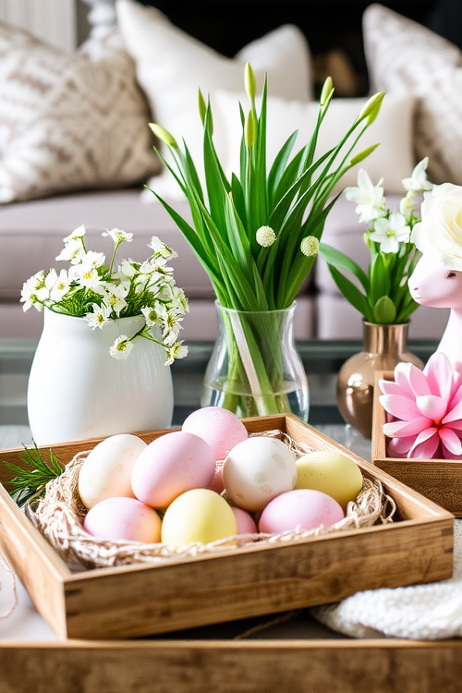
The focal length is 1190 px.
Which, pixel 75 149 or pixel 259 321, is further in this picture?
pixel 75 149

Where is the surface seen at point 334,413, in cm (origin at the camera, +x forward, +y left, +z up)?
(156, -13, -9)

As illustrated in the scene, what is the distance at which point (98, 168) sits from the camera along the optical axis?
2.63m

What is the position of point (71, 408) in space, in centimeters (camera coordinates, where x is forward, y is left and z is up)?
(119, 16, -6)

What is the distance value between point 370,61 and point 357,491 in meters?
2.05

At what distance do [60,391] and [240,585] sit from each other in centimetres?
39

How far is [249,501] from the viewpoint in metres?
0.97

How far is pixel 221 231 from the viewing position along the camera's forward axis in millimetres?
1220

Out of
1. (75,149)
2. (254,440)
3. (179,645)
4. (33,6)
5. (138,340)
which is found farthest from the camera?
(33,6)

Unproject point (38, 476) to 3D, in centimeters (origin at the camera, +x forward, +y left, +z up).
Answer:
(108, 17, -11)

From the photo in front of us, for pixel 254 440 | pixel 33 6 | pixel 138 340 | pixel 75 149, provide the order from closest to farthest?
pixel 254 440 < pixel 138 340 < pixel 75 149 < pixel 33 6

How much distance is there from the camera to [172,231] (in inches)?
95.0

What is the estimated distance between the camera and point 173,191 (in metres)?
2.51

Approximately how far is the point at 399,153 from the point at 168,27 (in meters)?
0.67

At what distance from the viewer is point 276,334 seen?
4.11 feet

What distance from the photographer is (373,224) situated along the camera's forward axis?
1.36 meters

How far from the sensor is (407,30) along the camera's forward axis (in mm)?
2764

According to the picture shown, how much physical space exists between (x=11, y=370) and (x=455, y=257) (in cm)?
86

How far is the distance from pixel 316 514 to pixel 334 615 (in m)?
0.08

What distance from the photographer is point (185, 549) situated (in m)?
0.88

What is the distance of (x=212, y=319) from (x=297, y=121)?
480mm

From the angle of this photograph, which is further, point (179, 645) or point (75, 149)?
point (75, 149)
